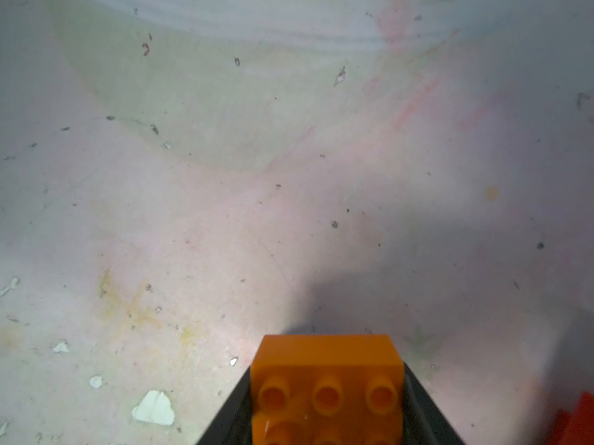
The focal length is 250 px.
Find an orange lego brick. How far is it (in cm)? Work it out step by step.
Position in the image: (325, 382)
Endpoints: (250, 390), (402, 390)
Span in the image = 402 - 250 = 152 px
True span ~ 4.1 cm
Depth = focal length * true span / span in the image = 250 * 4.1 / 152 = 6.7 cm
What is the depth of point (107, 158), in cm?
11.8
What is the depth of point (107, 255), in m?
0.121
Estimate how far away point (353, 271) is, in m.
0.118
